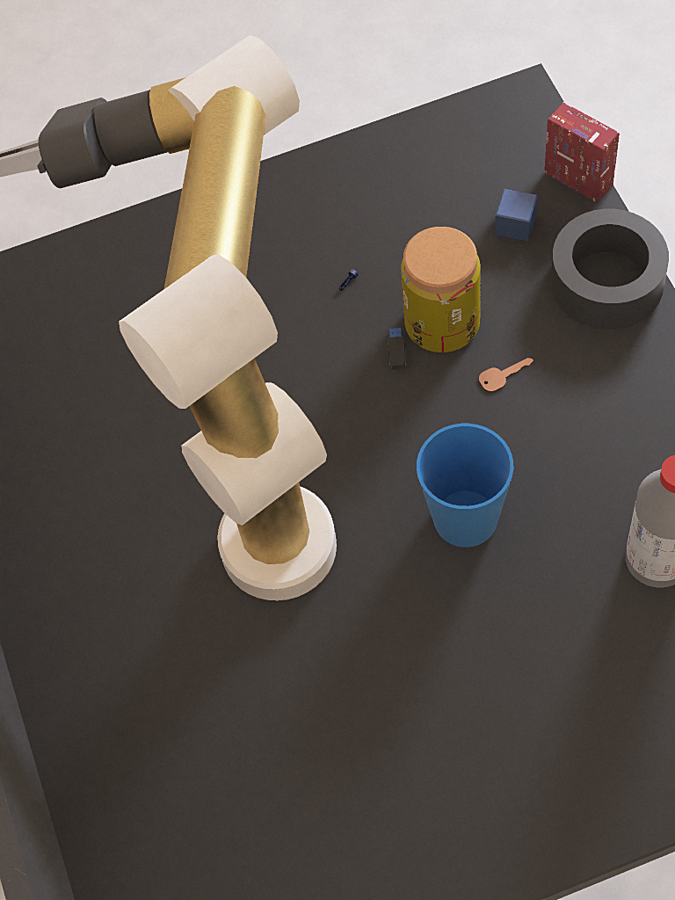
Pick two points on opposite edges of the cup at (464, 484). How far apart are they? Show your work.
Physical size ≈ 8.3 cm
Opposite edges: (416, 469), (504, 497)
Size in the image = √((504 − 416)² + (497 − 469)²) = 92 px
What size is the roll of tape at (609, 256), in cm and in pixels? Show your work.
Physical size ≈ 12.3 cm
Opposite edges: (609, 209), (609, 329)
Size in the image = 329 − 209 = 120 px
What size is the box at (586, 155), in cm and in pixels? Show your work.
Physical size ≈ 8.1 cm
Opposite edges: (546, 133), (614, 171)
Size in the image = √((614 − 546)² + (171 − 133)²) = 78 px
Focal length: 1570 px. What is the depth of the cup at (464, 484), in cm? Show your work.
Depth = focal length × physical size ÷ size in the image = 1570 × 8.3 ÷ 92 = 141.6 cm
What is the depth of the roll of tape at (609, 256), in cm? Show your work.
Depth = focal length × physical size ÷ size in the image = 1570 × 12.3 ÷ 120 = 160.9 cm
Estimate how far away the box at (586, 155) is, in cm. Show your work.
Depth = focal length × physical size ÷ size in the image = 1570 × 8.1 ÷ 78 = 163.0 cm
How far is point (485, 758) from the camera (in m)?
1.376
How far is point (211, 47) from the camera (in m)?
2.829
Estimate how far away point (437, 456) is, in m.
1.435
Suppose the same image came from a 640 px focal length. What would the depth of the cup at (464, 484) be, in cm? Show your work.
Depth = focal length × physical size ÷ size in the image = 640 × 8.3 ÷ 92 = 57.7 cm
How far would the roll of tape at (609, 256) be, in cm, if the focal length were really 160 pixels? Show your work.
Depth = focal length × physical size ÷ size in the image = 160 × 12.3 ÷ 120 = 16.4 cm
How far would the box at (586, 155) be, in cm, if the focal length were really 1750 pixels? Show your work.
Depth = focal length × physical size ÷ size in the image = 1750 × 8.1 ÷ 78 = 181.7 cm
